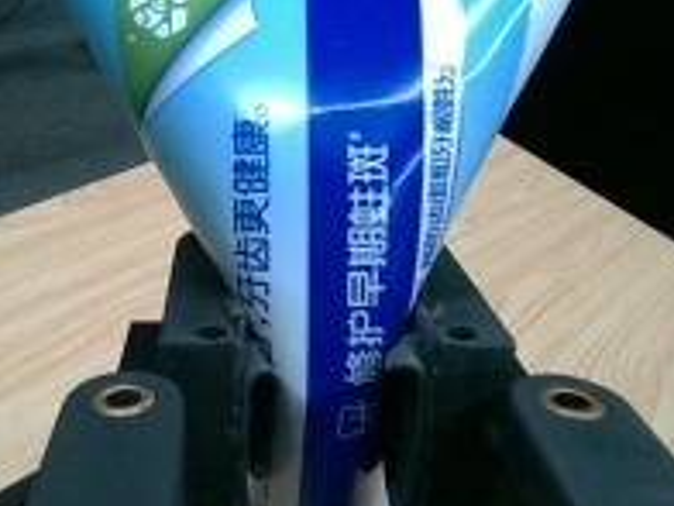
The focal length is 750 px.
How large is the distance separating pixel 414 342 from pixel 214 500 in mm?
28

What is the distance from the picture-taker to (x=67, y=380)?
37.9 cm

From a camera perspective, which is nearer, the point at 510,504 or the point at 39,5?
the point at 510,504

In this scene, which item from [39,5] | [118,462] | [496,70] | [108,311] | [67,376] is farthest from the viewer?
[39,5]

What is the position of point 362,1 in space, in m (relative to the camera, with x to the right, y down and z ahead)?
(0.002, -0.026, 0.077)

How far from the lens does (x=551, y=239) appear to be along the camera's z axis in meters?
0.555

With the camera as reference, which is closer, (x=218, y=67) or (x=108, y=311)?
(x=218, y=67)

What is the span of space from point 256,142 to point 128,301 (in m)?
0.369

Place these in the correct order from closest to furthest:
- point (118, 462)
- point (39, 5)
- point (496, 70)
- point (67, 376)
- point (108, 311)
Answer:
point (118, 462) → point (496, 70) → point (67, 376) → point (108, 311) → point (39, 5)

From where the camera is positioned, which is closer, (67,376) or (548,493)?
(548,493)

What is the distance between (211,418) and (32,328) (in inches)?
14.02

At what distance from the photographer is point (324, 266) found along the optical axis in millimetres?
83

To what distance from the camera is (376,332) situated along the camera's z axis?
0.087 metres

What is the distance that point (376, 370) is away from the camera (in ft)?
0.290

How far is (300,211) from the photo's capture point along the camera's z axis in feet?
0.266

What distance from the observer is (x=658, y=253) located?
1.861ft

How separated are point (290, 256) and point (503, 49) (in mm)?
32

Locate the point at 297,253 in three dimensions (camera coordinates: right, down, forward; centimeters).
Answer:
(-0.5, 0.0, 8.3)

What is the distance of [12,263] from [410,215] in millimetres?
401

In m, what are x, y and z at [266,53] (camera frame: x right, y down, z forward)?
(-0.007, -0.021, 0.077)

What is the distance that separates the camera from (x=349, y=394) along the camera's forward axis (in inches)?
3.49

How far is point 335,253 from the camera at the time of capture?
3.27 inches
